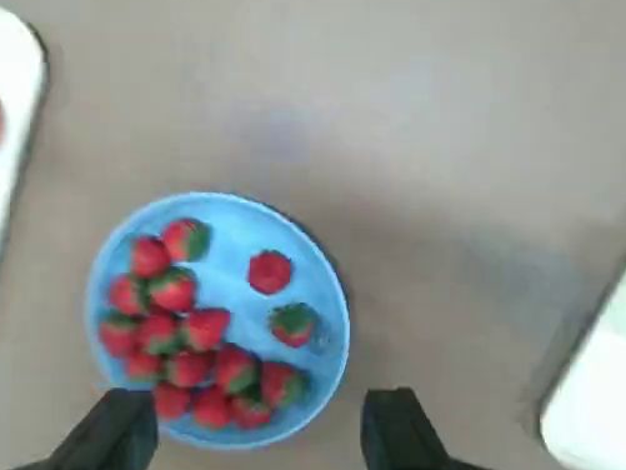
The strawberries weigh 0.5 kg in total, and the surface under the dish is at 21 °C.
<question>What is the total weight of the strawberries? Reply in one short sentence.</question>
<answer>The strawberries weigh 0.5 kg in total.</answer>
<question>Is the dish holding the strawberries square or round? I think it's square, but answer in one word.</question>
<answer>Round</answer>
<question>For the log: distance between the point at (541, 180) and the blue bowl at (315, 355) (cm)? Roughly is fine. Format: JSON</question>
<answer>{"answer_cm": 20}</answer>
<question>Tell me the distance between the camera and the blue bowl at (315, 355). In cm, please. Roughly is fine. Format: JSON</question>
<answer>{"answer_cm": 36}</answer>
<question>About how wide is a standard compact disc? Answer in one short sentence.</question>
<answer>A standard compact disc is about 12 cm across.</answer>
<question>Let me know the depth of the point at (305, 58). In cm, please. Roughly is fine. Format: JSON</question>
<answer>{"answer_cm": 33}</answer>
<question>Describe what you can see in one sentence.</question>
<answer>A round blue dish of strawberries sits on a greyish-brown surface, with two dark gripper fingers at the bottom edge and parts of white objects at the left and right edges.</answer>
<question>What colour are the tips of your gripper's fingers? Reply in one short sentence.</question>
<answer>My gripper's fingertips are black.</answer>
